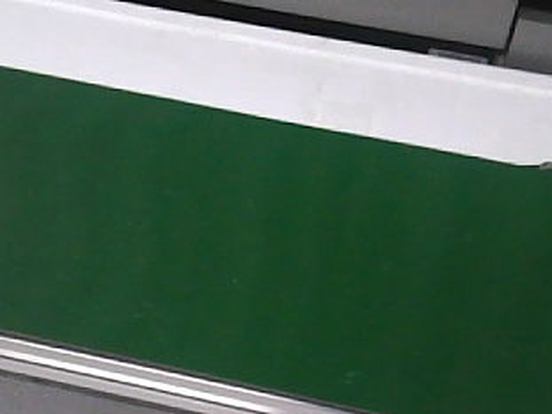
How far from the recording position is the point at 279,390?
29.8cm

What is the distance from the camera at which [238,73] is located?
0.547m

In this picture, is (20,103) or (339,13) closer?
(20,103)

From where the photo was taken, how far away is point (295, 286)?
333 millimetres

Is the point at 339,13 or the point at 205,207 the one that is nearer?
the point at 205,207

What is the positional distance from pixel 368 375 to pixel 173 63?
0.303 m

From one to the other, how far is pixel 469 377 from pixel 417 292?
42 millimetres

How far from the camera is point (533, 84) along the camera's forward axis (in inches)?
21.88

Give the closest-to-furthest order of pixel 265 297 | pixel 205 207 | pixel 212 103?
1. pixel 265 297
2. pixel 205 207
3. pixel 212 103

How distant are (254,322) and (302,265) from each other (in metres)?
0.035

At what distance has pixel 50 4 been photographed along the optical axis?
588mm

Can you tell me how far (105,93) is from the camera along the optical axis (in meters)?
0.411

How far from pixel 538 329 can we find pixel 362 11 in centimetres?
30.7

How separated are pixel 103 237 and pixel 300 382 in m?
0.102

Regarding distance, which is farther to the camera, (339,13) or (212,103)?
(339,13)

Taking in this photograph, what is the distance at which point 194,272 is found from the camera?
1.099 ft

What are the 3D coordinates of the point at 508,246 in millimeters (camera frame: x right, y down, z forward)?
(94, 16, 355)

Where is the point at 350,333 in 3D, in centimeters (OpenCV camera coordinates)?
(2.7, 4.6, 31.8)

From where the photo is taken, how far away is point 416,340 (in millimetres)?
317

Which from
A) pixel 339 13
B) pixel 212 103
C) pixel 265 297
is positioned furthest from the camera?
pixel 339 13

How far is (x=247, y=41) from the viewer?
57.3cm

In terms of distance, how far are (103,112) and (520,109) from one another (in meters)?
0.265

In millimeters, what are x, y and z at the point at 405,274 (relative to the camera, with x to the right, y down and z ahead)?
(51, 26, 340)
